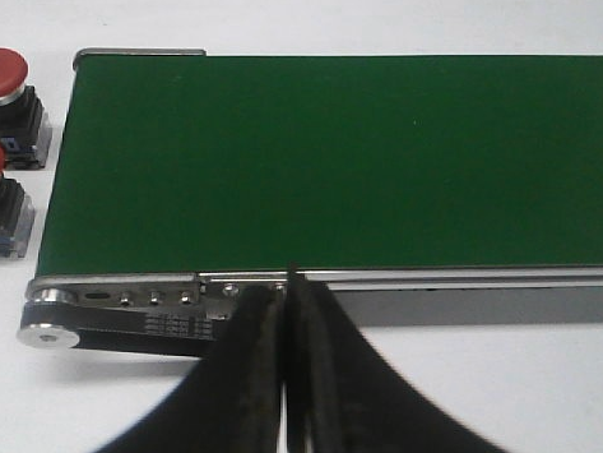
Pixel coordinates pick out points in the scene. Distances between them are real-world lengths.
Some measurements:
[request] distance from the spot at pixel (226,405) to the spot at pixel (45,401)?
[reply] Around 302 mm.
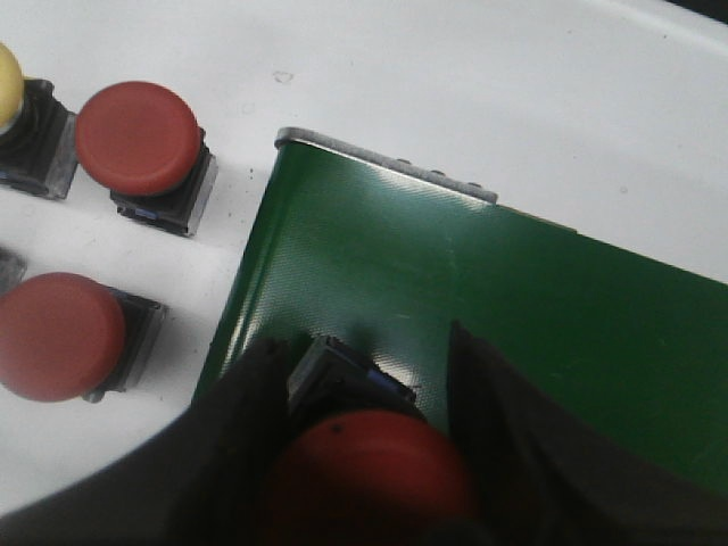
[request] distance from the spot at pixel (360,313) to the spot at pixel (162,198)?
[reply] Around 89 mm.
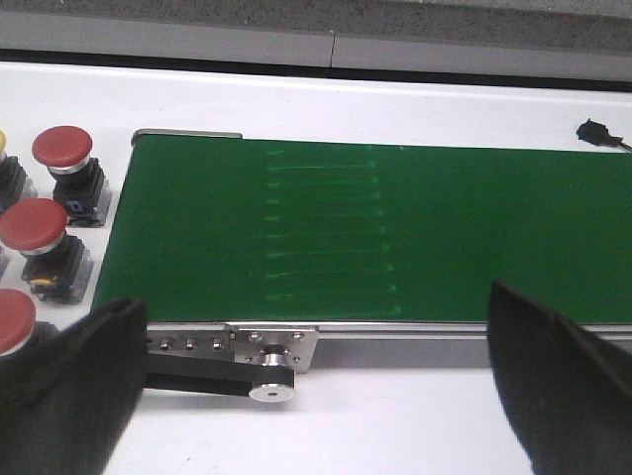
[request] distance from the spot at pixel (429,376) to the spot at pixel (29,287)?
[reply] Around 295 mm.
